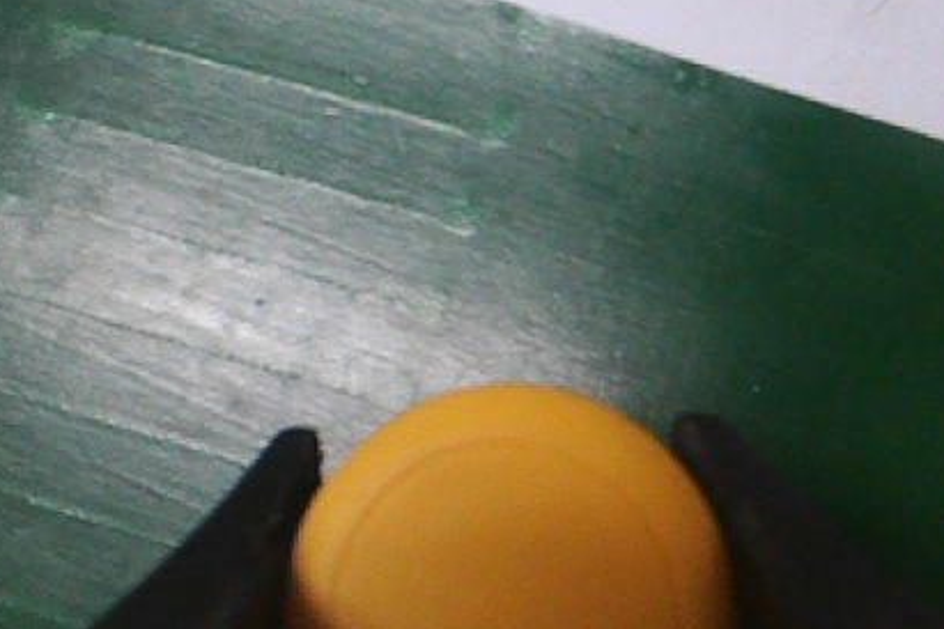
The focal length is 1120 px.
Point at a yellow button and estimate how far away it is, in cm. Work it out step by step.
Location: (511, 602)
Opposite edges: (292, 581), (729, 581)
Size in pixels = 729 - 292 = 437 px
Actual size: about 3.5 cm
Distance from the camera = focal length * actual size / size in pixels = 1120 * 3.5 / 437 = 9.0 cm
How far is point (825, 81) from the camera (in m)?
0.24
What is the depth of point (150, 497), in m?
0.17
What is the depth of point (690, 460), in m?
0.10
